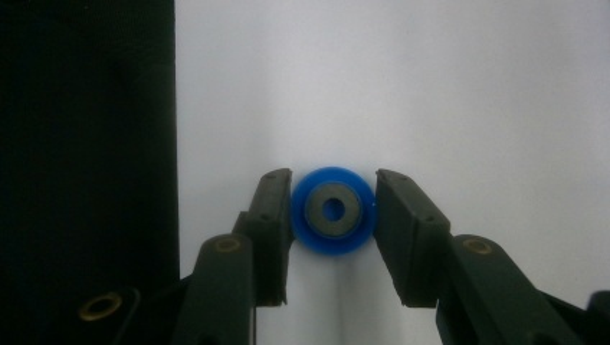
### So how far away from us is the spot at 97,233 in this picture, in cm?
11.7 cm

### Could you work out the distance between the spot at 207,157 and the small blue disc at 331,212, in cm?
5.0 cm

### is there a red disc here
no

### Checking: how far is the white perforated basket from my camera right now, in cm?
not in view

